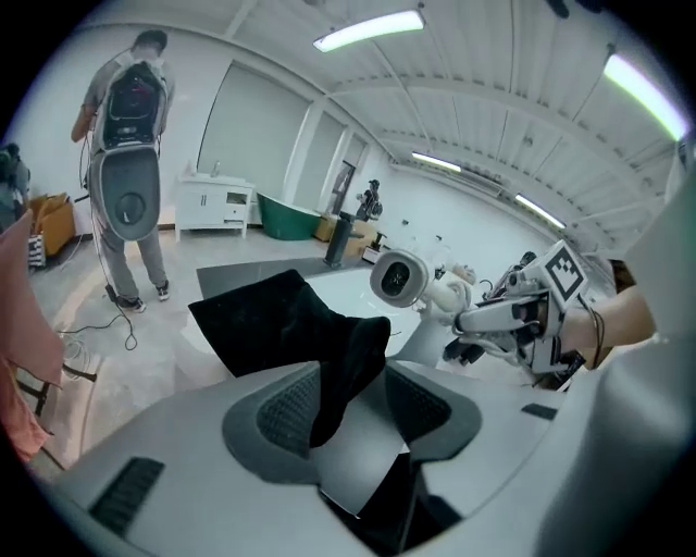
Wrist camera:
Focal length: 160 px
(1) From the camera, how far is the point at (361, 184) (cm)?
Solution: 403.6 centimeters
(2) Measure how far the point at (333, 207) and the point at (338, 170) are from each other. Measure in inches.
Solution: 41.5 inches
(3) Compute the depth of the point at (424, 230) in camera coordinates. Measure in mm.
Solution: 4468 millimeters
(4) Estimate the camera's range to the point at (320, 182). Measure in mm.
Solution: 3275 millimeters
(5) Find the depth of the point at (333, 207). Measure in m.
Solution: 4.221 meters
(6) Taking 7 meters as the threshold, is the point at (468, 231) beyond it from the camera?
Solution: Nope
